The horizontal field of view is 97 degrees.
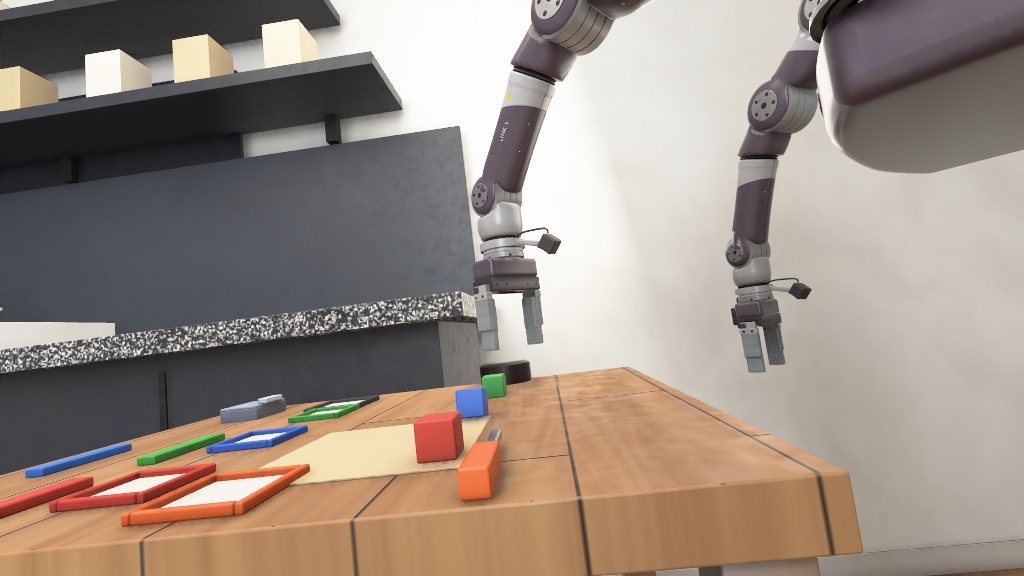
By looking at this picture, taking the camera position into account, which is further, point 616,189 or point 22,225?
point 22,225

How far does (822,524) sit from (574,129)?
1.519 m

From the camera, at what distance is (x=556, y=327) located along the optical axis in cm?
153.1

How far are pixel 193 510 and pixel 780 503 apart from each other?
32.7 cm

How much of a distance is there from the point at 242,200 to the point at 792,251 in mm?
1901

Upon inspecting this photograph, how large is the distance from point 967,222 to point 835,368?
0.638 metres

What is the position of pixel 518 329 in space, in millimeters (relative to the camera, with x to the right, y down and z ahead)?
(22, 141, 1540)

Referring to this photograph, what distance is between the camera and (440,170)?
1572 millimetres

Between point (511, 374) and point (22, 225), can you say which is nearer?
point (511, 374)

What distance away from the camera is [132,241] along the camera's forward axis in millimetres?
1634

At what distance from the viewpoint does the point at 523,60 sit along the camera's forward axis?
0.611 meters

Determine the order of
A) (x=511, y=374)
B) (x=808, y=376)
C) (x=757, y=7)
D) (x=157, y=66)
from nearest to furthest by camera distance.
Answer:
(x=511, y=374) < (x=808, y=376) < (x=757, y=7) < (x=157, y=66)

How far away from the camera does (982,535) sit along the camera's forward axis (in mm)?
1382

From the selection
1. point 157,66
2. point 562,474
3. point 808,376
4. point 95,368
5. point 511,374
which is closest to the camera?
point 562,474

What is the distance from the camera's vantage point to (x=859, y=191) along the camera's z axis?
149.6cm

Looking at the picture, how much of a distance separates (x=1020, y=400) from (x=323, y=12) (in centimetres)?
261.2

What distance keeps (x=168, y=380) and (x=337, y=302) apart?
595 millimetres

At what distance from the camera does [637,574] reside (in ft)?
2.392

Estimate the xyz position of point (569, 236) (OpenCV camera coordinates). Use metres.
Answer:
(0.197, -0.177, 1.554)

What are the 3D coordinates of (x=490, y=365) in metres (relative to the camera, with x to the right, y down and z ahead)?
(-0.037, 0.133, 0.775)

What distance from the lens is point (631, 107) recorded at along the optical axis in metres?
1.577

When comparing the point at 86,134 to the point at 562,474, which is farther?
the point at 86,134

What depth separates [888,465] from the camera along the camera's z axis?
4.654ft
